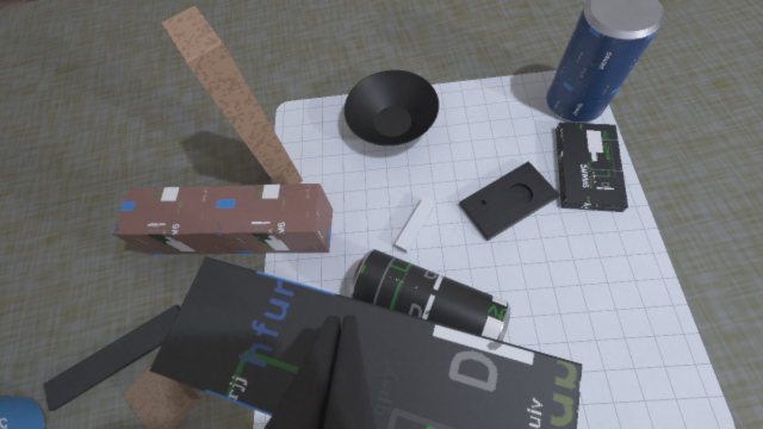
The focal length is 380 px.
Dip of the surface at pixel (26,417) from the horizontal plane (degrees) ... 90
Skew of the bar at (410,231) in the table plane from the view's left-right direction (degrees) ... 59
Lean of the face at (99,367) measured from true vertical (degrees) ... 90
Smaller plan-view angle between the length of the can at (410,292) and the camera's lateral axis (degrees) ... 24
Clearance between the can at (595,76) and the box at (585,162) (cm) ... 0.7
